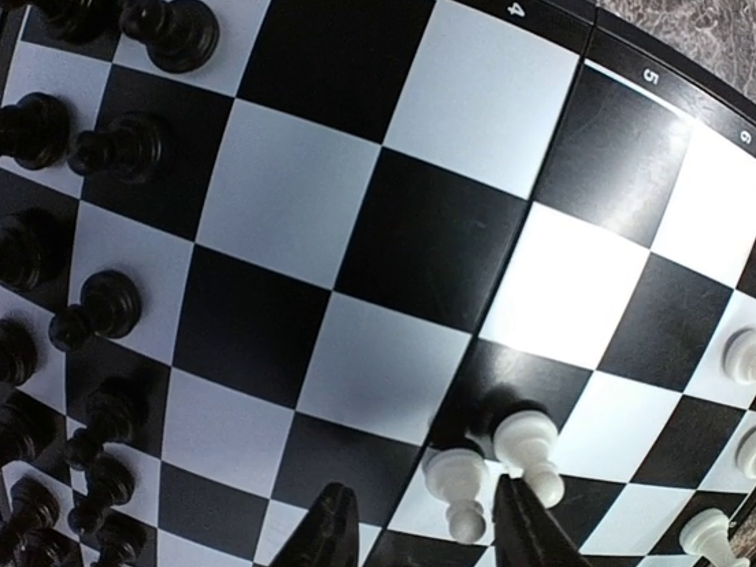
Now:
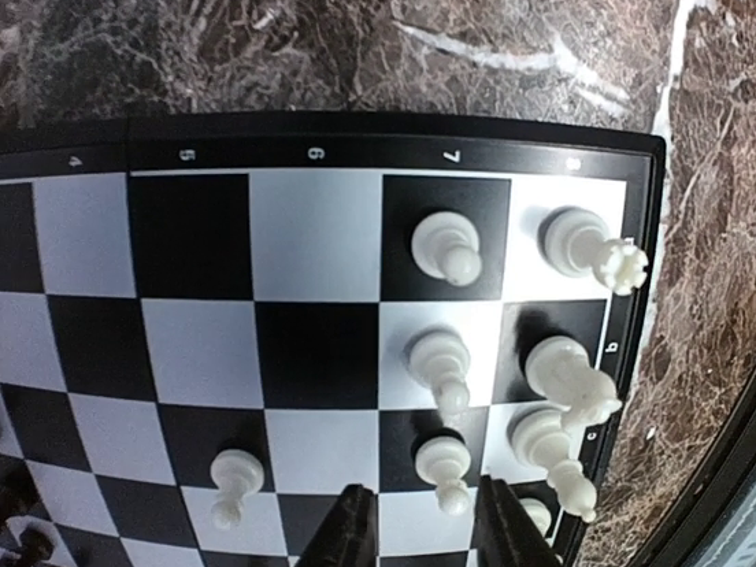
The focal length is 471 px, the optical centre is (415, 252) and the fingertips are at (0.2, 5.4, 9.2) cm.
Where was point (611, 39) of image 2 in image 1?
out of view
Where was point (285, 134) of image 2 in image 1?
[734, 108]
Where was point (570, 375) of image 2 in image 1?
out of view
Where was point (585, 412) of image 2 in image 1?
out of view
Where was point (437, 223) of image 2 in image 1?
out of view
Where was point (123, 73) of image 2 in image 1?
out of view
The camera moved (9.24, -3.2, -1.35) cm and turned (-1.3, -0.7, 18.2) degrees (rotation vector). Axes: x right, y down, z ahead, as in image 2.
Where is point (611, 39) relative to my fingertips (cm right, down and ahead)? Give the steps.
In image 1: out of view, so can't triangulate
Depth by eye ≈ 12.2 cm
Right of the camera ≈ 5.8 cm
Down from the camera ≈ -6.3 cm
Offset = (right, down, depth) - fingertips = (5.8, -6.3, 12.2) - (0.2, 5.4, 9.2) = (5.6, -11.7, 3.0) cm
Would closing now pinch that exact spot? no
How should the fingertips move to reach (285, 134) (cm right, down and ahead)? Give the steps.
In image 1: (734, 108)
Lens distortion: too large to triangulate
Depth by eye ≈ 10.3 cm
Right of the camera ≈ -3.0 cm
Down from the camera ≈ -2.7 cm
Offset = (right, down, depth) - fingertips = (-3.0, -2.7, 10.3) - (0.2, 5.4, 9.2) = (-3.2, -8.1, 1.1) cm
Would closing now pinch that exact spot? no
